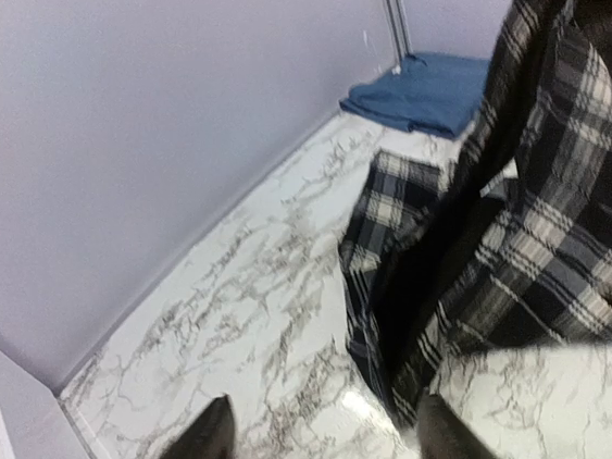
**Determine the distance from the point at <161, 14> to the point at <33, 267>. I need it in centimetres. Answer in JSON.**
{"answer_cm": 37.6}

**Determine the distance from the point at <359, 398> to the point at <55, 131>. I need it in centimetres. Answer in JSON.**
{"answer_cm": 45.6}

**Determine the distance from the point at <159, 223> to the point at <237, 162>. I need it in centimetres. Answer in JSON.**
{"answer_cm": 16.2}

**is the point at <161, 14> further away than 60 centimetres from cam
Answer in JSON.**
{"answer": false}

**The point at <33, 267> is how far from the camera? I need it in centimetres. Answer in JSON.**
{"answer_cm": 39.6}

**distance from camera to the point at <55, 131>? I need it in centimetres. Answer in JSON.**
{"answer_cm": 37.0}

